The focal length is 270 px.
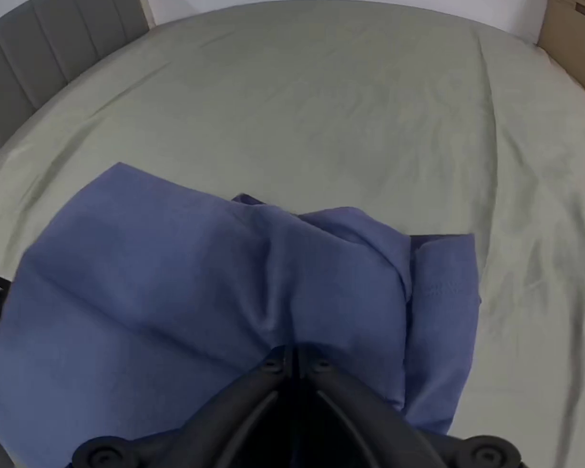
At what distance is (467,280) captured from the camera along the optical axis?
11.3 centimetres

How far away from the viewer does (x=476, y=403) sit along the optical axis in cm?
9.4

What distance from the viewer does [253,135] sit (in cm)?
21.8

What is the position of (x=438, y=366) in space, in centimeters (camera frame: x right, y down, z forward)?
(6.3, 5.7, 9.7)

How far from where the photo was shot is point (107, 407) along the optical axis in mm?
102

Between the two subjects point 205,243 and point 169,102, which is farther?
point 169,102

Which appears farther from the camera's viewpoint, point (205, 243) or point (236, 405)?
point (205, 243)

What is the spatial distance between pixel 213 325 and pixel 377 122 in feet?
0.657

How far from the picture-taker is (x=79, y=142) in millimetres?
274

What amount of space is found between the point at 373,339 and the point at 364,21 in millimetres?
603

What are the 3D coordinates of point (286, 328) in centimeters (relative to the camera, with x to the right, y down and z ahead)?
(-0.3, 4.2, 11.7)

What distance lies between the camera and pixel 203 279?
132mm

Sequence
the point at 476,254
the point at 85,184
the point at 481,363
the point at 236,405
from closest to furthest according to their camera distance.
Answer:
the point at 236,405 < the point at 481,363 < the point at 476,254 < the point at 85,184

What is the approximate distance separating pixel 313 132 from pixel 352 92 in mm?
82

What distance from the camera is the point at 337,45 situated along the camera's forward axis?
13.42 inches

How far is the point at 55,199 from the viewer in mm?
214

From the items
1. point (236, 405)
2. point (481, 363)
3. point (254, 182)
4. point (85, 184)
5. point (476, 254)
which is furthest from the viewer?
point (85, 184)

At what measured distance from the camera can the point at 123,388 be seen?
11.1 centimetres

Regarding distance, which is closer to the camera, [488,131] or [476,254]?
[476,254]

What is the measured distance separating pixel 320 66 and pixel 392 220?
9.41 inches

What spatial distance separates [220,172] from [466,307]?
7.10 inches

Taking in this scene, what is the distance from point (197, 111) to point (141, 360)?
24.0cm

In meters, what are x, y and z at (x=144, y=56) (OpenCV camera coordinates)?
(-0.334, -0.400, 0.466)
